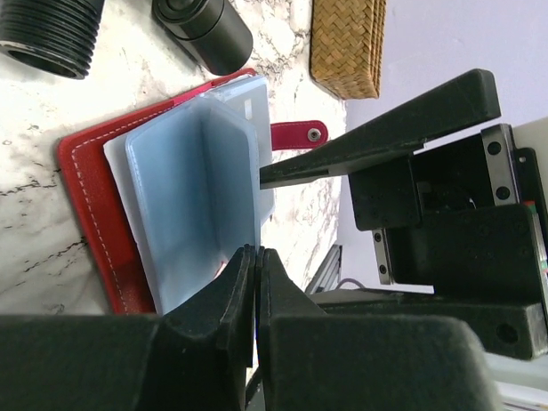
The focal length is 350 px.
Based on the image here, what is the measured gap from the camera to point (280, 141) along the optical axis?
0.238 meters

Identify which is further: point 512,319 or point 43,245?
point 512,319

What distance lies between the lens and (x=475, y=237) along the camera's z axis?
0.156 m

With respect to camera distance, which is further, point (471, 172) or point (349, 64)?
point (349, 64)

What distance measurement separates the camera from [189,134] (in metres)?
0.136

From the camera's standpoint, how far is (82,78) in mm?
93

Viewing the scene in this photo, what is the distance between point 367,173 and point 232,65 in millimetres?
101

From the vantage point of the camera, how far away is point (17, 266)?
9.7cm

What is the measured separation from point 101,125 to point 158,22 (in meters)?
0.057

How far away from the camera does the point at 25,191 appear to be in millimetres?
97

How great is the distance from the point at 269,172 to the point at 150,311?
0.086 meters

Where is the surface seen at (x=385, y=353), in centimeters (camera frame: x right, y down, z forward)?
(1.0, 1.4, 3.2)

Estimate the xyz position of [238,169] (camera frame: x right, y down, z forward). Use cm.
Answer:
(-1.3, -1.3, 13.1)

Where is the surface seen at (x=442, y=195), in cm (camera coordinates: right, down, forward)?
(9.0, -0.5, 18.6)

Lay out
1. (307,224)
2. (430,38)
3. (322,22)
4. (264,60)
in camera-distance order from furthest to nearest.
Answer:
(430,38), (307,224), (322,22), (264,60)

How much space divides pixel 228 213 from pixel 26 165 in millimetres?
74

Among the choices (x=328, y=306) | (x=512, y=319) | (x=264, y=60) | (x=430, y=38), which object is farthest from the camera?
(x=430, y=38)

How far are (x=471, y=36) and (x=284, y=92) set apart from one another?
537 mm

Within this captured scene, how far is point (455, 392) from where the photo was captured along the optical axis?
0.097ft

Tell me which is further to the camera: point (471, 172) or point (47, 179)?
point (471, 172)

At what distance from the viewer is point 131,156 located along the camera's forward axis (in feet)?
0.369

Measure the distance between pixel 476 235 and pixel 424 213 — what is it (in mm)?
32

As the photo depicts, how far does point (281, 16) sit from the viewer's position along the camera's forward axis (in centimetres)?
28.2
